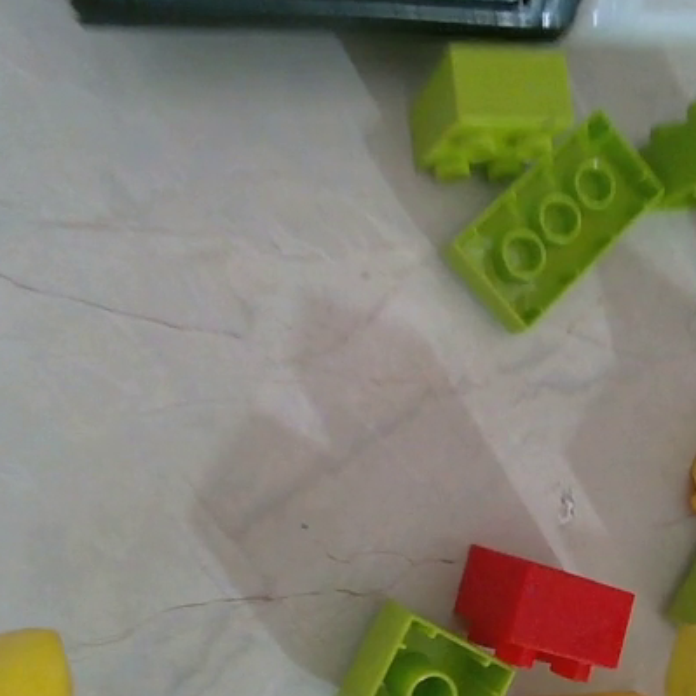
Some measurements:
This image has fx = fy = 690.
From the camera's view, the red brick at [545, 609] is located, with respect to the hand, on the right.
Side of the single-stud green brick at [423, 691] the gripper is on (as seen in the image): left
